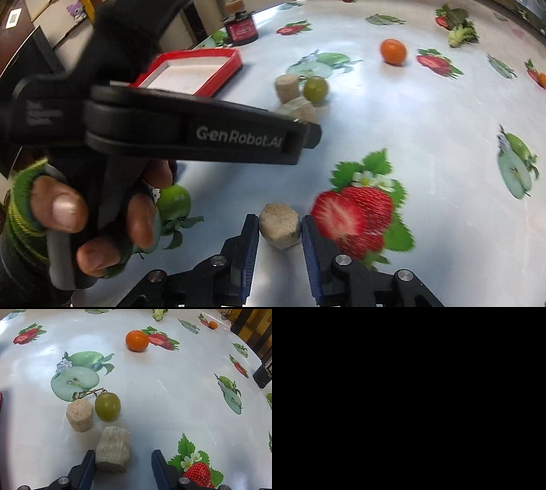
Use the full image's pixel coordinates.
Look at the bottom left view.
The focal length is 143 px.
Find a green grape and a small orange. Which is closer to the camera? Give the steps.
Green grape: at (107, 406), depth ≈ 13.2 cm
Small orange: at (213, 324), depth ≈ 38.1 cm
Compare the depths: 13.2 < 38.1
Answer: green grape
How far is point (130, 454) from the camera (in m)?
0.13
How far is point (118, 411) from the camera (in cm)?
14.0
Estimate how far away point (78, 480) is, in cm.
7.8
